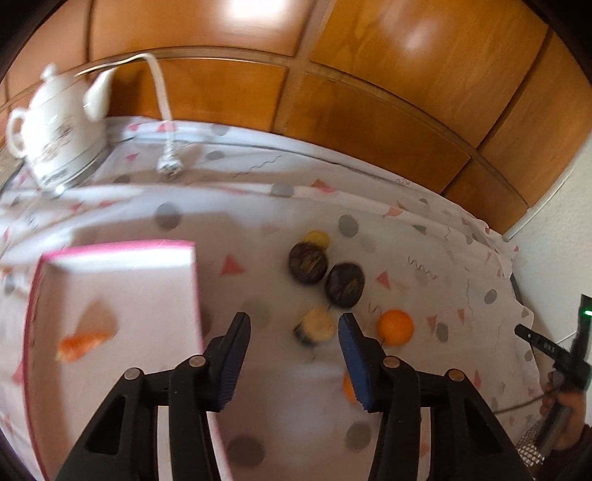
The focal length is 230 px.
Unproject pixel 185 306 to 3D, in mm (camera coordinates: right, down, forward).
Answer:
(-94, 42, 177)

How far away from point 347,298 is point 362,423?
128 millimetres

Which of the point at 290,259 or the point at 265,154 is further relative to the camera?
the point at 265,154

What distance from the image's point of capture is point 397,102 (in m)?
0.28

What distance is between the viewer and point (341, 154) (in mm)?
355

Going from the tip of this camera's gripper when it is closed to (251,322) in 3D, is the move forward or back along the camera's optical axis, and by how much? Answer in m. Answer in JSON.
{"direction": "forward", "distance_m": 0.065}

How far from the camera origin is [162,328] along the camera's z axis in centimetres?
16.2

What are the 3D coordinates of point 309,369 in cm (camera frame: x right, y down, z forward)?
(1.4, 10.0, 18.7)

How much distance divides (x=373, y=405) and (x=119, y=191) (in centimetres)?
29.1

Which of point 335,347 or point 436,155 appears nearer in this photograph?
point 335,347

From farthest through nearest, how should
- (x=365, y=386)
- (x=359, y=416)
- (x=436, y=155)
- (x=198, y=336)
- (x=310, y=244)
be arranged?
(x=436, y=155), (x=310, y=244), (x=359, y=416), (x=198, y=336), (x=365, y=386)

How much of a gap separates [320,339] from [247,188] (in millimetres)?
181

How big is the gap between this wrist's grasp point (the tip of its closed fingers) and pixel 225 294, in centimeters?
9.4

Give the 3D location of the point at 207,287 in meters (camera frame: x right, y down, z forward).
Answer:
(-0.080, 0.027, 0.198)

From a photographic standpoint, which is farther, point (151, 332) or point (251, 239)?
point (251, 239)

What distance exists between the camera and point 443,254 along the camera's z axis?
32.2 cm

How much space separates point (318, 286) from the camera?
238mm

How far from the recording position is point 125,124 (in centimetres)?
26.0

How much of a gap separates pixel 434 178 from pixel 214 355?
0.50 metres

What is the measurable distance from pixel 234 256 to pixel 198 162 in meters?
0.17

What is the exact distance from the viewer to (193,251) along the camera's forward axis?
0.18m

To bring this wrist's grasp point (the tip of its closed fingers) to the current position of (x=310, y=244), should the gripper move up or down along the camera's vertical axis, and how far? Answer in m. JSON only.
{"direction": "up", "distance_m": 0.049}

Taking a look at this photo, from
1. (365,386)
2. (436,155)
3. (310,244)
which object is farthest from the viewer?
(436,155)

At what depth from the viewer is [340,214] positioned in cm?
29.2

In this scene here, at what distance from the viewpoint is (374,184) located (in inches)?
14.09

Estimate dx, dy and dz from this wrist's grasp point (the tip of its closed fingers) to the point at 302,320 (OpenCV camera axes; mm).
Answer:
(7, 20, 61)

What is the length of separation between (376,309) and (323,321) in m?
0.09
